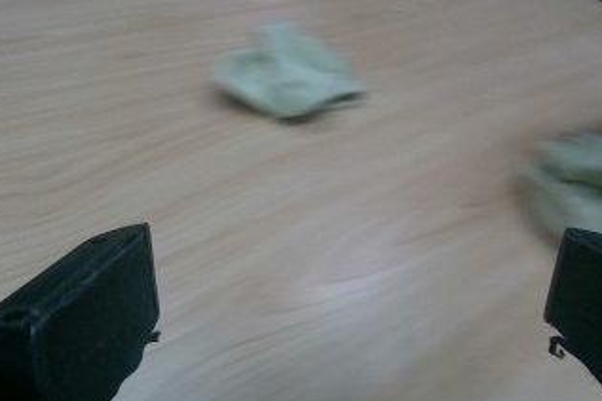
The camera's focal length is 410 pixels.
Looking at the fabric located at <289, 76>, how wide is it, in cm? 7.2cm
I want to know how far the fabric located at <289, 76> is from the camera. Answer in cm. 25.4cm
